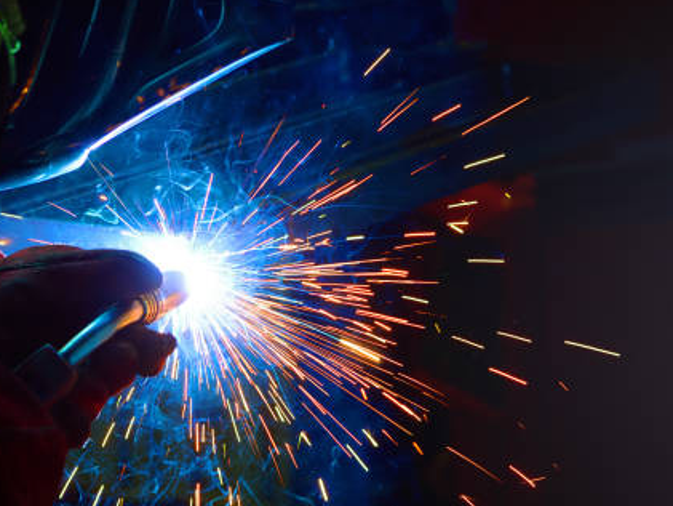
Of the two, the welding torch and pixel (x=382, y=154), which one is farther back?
Pixel (x=382, y=154), it's more distant.

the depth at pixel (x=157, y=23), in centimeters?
I'd say 50.7 cm.

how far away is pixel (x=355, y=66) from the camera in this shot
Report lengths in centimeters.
About 58.6 cm from the camera.

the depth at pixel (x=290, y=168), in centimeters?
67.6 cm.

